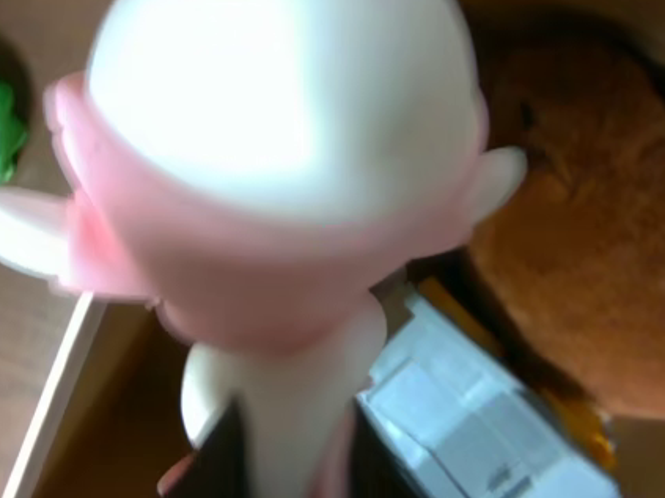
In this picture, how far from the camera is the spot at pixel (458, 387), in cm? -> around 14.1 centimeters
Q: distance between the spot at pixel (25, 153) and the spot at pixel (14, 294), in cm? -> around 5.9 centimeters
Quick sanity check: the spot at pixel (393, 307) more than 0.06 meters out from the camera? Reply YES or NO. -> YES
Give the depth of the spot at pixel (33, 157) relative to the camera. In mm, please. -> around 188 millimeters
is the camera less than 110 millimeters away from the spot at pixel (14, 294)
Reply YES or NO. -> NO
